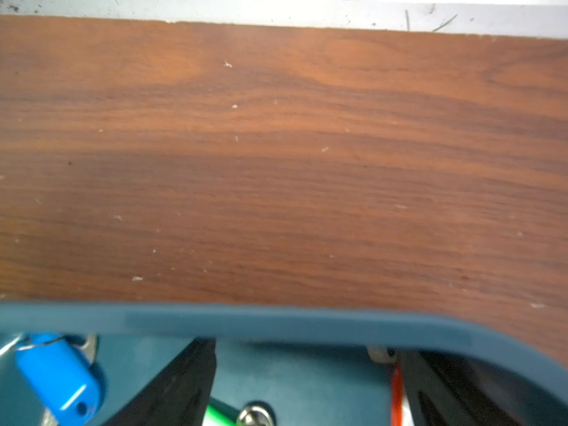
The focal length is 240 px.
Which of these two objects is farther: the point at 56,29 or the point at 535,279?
the point at 56,29

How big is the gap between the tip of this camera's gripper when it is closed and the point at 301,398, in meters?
0.030

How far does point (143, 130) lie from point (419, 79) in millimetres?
163

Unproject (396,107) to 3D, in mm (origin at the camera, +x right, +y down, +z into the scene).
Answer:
(63, -55, 131)

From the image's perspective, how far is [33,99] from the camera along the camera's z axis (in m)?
0.159

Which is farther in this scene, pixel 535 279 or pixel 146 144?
pixel 146 144

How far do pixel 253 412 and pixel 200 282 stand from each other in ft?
0.199

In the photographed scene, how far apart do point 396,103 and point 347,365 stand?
0.422 feet

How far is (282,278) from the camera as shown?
0.121 metres

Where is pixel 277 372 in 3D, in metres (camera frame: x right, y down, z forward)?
(-0.003, 0.069, 0.110)

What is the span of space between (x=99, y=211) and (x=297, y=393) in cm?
13.8

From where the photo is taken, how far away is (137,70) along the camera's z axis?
0.155 m

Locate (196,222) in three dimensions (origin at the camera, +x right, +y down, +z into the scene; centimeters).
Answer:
(-4.7, 0.5, 13.3)

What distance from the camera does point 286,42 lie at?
0.146m

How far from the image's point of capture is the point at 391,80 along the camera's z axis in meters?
0.134

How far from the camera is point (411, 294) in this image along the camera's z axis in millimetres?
112

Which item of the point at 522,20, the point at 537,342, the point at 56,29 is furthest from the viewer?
the point at 56,29

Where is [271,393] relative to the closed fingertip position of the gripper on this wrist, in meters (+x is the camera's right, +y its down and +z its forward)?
(-0.011, 0.026, 0.014)

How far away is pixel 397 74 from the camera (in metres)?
0.135

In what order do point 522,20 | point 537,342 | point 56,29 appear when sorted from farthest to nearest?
1. point 56,29
2. point 522,20
3. point 537,342

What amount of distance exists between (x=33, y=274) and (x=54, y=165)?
5.9 cm

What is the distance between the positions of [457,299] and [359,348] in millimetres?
52

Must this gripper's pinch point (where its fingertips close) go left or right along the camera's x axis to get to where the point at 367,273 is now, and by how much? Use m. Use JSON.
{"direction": "right", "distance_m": 0.036}

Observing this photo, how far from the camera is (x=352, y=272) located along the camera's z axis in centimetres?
11.8

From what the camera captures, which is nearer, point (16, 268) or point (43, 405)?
point (43, 405)

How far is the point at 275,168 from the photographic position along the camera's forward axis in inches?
5.22

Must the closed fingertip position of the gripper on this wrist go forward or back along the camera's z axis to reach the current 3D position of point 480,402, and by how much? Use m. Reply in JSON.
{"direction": "back", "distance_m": 0.036}
